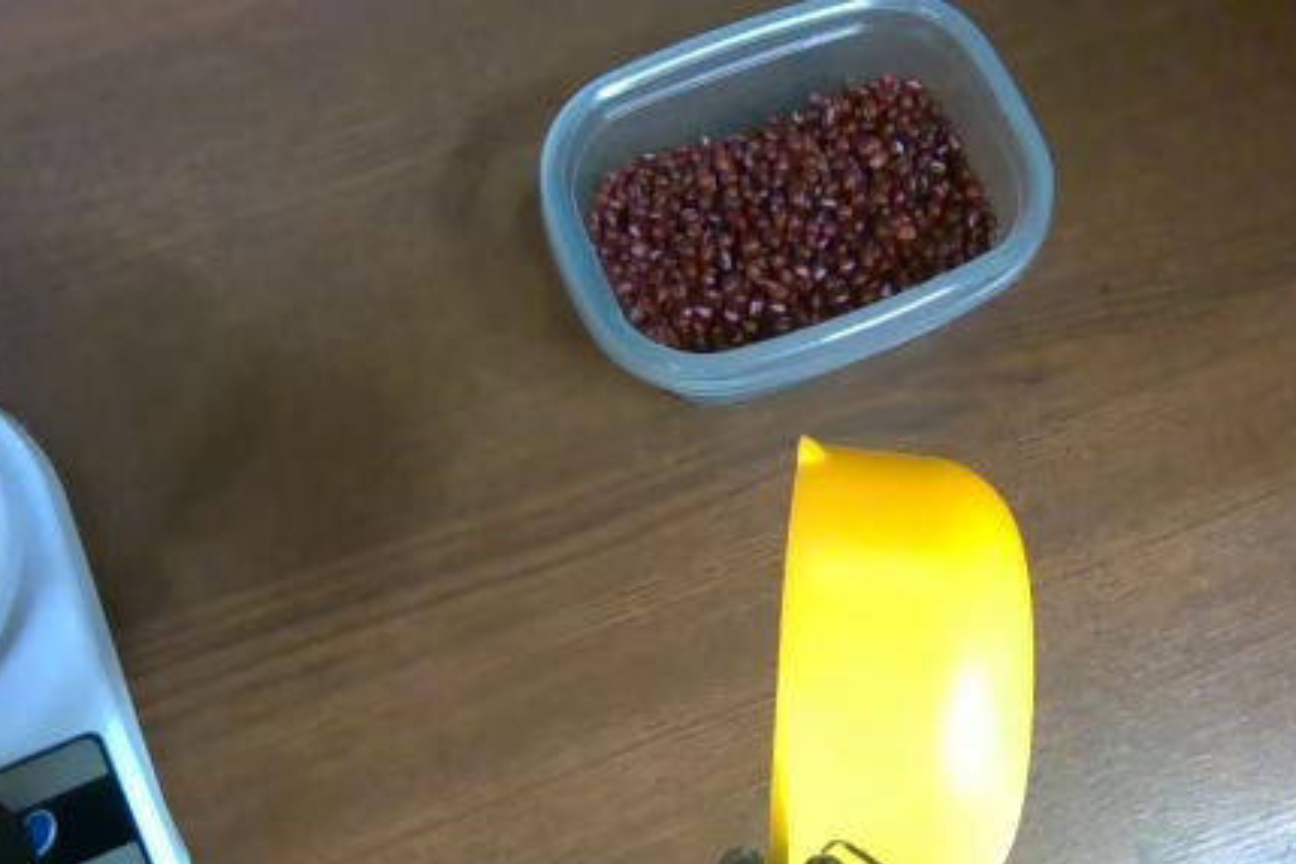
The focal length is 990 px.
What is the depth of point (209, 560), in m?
0.35
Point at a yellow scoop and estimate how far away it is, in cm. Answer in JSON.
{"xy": [904, 708], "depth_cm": 9.6}
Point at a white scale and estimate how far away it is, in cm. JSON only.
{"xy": [37, 735], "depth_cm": 31.7}
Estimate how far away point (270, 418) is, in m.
0.37
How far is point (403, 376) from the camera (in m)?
0.37
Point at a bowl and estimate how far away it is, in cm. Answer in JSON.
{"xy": [744, 74], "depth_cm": 33.8}
